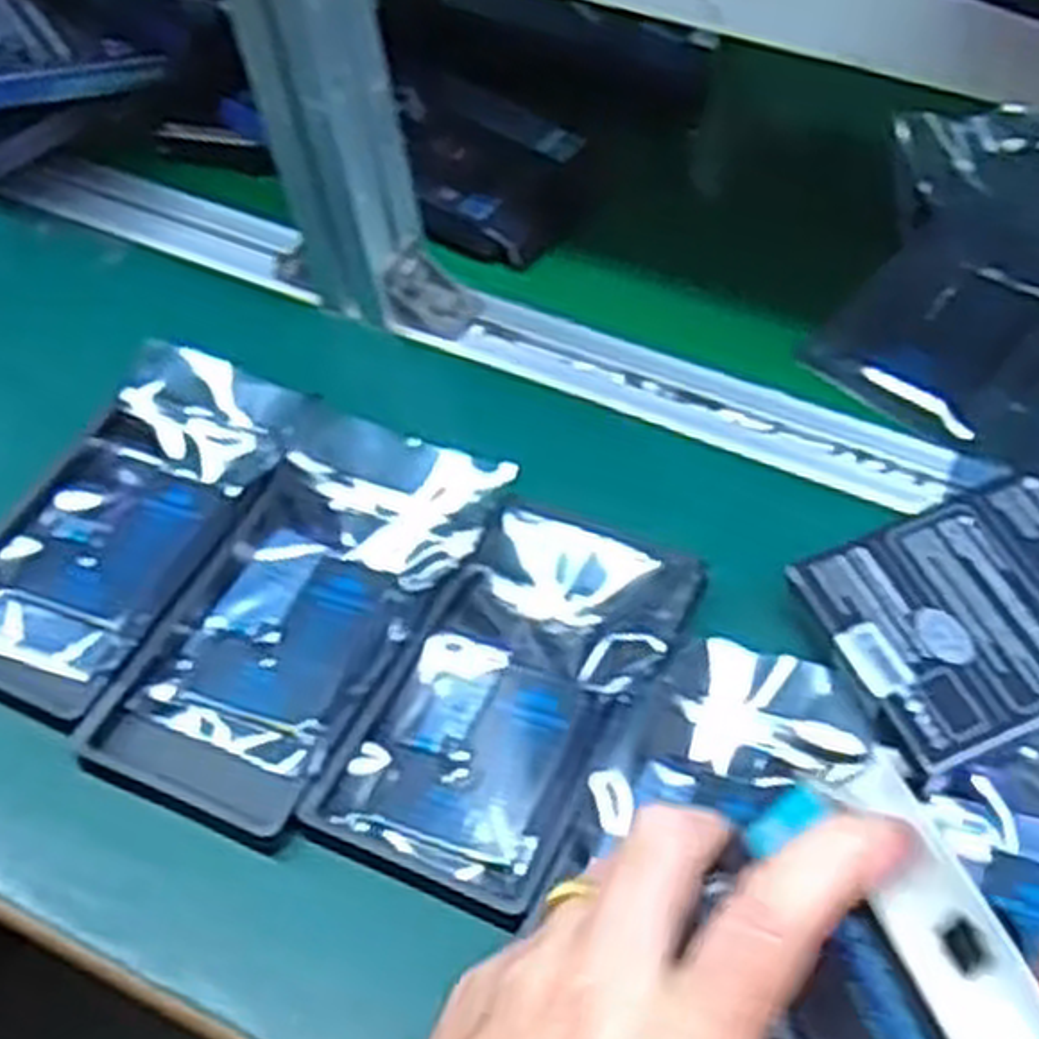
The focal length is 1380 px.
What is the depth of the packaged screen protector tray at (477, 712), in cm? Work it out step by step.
Endpoints: (596, 531), (407, 880)
Physical size ≈ 15.0 cm
Size in pixels = sqrt((596 - 407)^2 + (880 - 531)^2) = 397 px
Depth = focal length * physical size / size in pixels = 1380 * 15.0 / 397 = 52.1 cm
